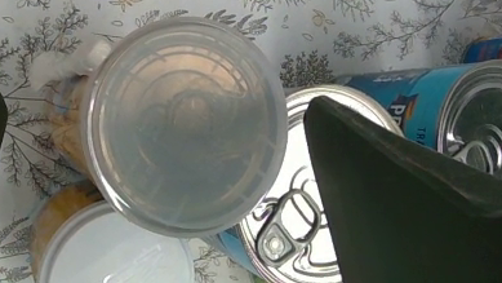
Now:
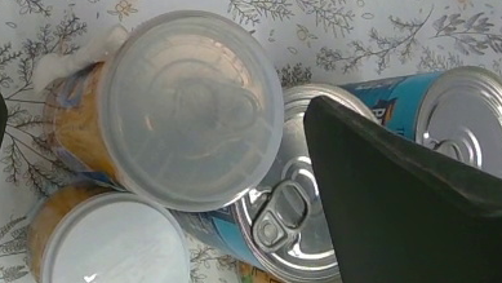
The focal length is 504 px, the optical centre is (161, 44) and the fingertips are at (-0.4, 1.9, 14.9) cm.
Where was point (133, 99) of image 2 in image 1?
[120, 118]
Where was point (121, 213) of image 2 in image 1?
[119, 224]
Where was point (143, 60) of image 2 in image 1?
[130, 74]
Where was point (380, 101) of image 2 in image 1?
[399, 97]
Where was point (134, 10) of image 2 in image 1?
[138, 0]
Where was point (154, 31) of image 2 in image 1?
[140, 42]
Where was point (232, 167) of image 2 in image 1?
[229, 188]
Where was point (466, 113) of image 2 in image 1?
[495, 110]
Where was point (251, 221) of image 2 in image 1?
[255, 235]
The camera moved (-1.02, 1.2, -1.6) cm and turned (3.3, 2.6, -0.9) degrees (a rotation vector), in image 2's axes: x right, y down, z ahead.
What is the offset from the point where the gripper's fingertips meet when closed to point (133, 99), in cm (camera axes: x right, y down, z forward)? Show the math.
Same point in image 1: (120, 118)
Lens distortion: small
Without the rotation = (120, 118) rotated by (-3.3, -2.6, 0.9) degrees = (95, 148)
Parallax in y = 148 - 99 = 49 px
Pixels from centre = 148 - 44 = 104 px
Depth = (focal length * move down - pixels from centre * move ahead) / parallax = (504 * 1.2 - 104 * (-1.6)) / 49 = (604.8 - (-166.4)) / 49 = 771.2 / 49 = 15.7 cm
Right of the camera = (x - centre x) * depth / focal length = (133 - 161) * 15.7 / 504 = -0.9 cm
Down from the camera = (y - centre y) * depth / focal length = (99 - 44) * 15.7 / 504 = 1.7 cm
Offset = (right, down, depth) - fingertips = (-0.9, 1.7, 15.7) - (-0.4, 1.9, 14.9) = (-0.5, -0.2, 0.8) cm
Between the fingers? maybe
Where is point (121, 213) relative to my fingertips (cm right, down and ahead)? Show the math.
Same point in image 1: (119, 224)
Lens distortion: small
Without the rotation = (119, 224) rotated by (-3.3, -2.6, 0.9) degrees = (91, 258)
Parallax in y = 258 - 213 = 45 px
Pixels from centre = 258 - 44 = 214 px
Depth = (focal length * move down - pixels from centre * move ahead) / parallax = (504 * 1.2 - 214 * (-1.6)) / 45 = (604.8 - (-342.4)) / 45 = 947.2 / 45 = 21.0 cm
Right of the camera = (x - centre x) * depth / focal length = (121 - 161) * 21.0 / 504 = -1.7 cm
Down from the camera = (y - centre y) * depth / focal length = (213 - 44) * 21.0 / 504 = 7.0 cm
Offset = (right, down, depth) - fingertips = (-1.7, 7.0, 21.0) - (-0.4, 1.9, 14.9) = (-1.3, 5.1, 6.1) cm
Between the fingers? no
